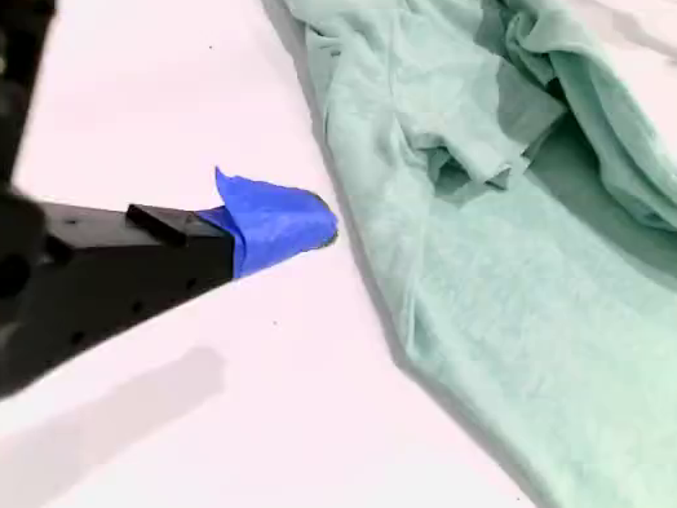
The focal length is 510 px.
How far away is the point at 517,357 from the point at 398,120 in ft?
0.273

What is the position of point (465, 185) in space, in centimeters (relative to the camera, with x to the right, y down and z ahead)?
(4.2, -2.2, 16.4)

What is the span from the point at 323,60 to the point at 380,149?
0.049m

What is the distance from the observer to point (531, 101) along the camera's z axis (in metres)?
0.189

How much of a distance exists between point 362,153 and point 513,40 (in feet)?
0.309

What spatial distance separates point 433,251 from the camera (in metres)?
0.141

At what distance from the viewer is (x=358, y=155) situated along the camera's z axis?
0.155 meters

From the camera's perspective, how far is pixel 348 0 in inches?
7.65

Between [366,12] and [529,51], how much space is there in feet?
0.211

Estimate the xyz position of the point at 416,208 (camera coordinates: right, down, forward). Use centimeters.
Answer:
(2.3, -1.3, 14.5)

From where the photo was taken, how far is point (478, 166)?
0.157 meters

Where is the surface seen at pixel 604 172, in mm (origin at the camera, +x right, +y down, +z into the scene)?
(93, -29, 172)

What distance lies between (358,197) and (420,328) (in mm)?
43

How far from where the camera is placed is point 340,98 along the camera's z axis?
168 millimetres

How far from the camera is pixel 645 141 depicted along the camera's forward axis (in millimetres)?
155

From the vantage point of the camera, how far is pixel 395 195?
0.145 m

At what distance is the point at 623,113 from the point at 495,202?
1.97 inches

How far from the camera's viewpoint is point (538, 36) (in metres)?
0.182
